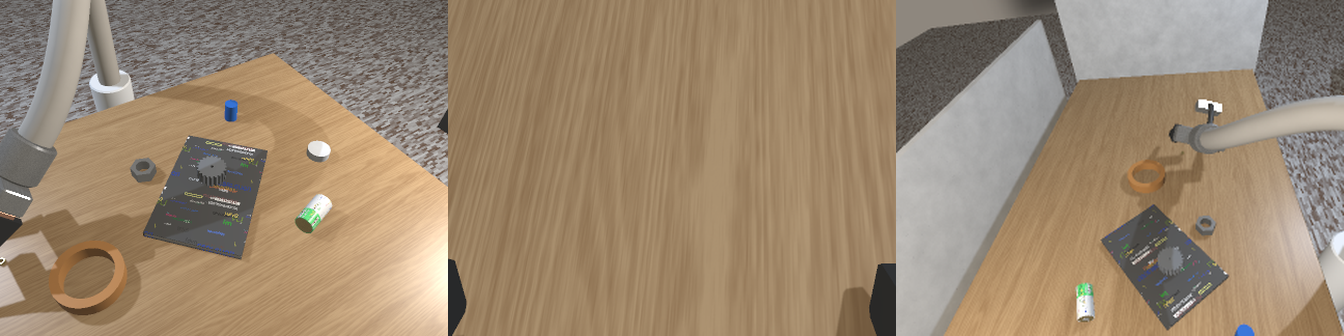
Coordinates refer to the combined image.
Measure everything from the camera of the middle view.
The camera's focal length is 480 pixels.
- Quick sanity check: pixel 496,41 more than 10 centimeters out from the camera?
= yes
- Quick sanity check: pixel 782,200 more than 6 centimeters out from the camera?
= yes
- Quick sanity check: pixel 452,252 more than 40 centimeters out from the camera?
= no
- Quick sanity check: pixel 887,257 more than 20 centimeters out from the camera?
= no
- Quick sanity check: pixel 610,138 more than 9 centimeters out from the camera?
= yes
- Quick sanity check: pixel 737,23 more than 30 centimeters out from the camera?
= no
